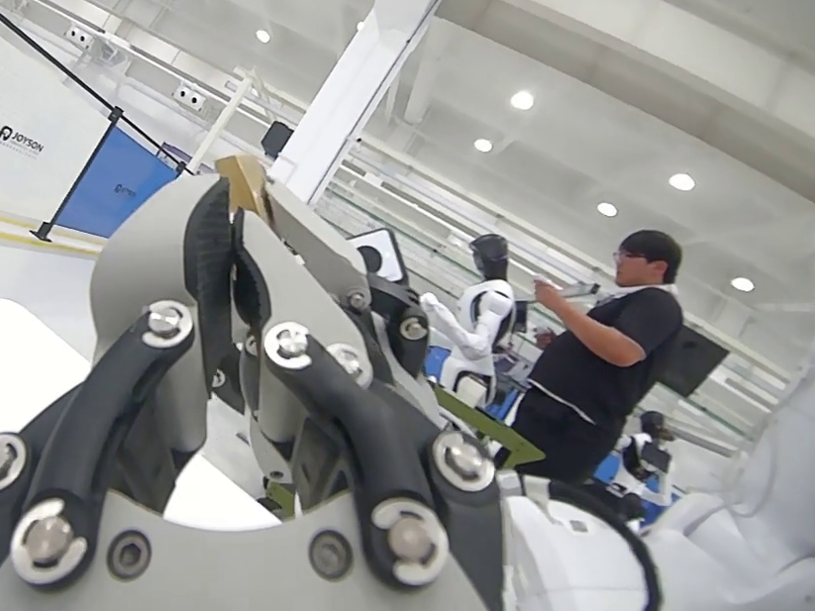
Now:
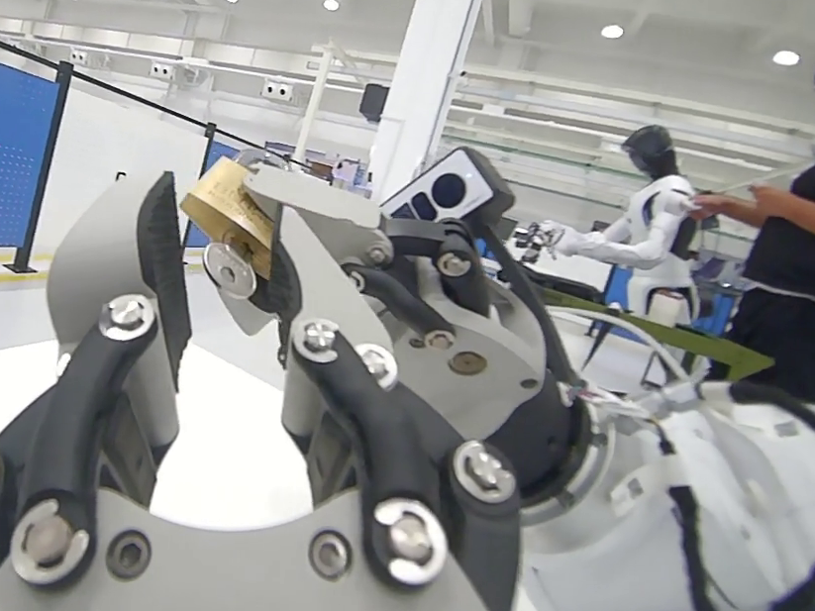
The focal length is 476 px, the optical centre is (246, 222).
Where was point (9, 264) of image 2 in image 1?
out of view
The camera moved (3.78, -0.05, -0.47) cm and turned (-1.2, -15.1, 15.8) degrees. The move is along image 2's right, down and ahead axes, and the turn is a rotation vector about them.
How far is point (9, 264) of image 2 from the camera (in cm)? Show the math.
Match in image 1: out of view, so can't triangulate
Estimated depth ~ 258.4 cm
